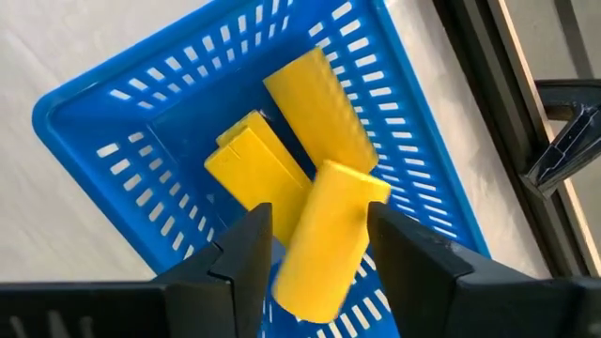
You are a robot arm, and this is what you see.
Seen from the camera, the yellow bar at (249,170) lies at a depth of 4.9 inches.
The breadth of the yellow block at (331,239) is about 1.1 inches.
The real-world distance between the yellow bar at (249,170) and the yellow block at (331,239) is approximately 1.7 inches.
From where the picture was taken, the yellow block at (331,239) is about 4.4 inches away.
